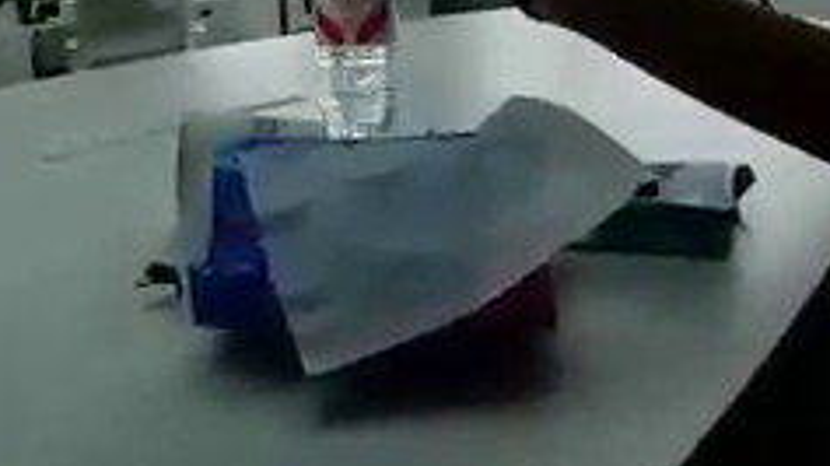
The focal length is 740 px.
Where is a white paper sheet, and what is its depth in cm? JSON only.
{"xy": [386, 233], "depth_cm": 26.4}
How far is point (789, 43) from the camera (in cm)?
36.0
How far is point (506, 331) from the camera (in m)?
0.259
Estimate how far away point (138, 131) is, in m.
0.663
